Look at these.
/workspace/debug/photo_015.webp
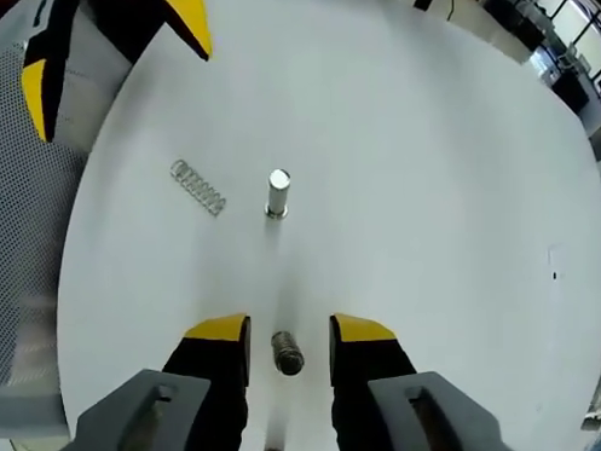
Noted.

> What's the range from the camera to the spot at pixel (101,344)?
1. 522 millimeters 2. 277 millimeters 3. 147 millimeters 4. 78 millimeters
3
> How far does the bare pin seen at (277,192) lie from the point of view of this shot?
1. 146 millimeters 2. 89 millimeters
1
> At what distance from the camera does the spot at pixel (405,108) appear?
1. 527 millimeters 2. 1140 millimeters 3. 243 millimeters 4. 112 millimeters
3
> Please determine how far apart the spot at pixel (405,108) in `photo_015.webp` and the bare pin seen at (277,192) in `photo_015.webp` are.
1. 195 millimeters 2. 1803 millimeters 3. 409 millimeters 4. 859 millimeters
1
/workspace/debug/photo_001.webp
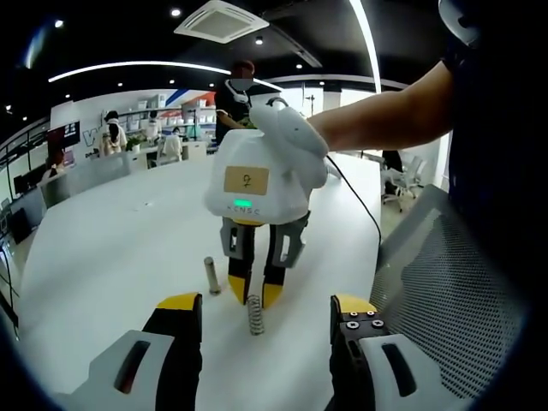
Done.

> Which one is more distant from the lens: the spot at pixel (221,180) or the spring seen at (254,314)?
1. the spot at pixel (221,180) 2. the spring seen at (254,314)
2
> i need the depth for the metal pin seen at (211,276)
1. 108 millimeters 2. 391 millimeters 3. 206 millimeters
3
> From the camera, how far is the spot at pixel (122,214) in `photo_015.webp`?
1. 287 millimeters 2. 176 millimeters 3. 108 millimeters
2
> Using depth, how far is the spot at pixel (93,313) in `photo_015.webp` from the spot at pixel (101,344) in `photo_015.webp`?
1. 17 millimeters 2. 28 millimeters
2
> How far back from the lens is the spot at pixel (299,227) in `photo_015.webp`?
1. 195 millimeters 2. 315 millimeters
1
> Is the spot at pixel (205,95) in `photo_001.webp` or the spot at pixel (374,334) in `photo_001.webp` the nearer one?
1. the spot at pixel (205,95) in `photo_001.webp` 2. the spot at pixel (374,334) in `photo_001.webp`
2
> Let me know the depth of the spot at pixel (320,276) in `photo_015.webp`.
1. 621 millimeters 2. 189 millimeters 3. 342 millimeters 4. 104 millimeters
2
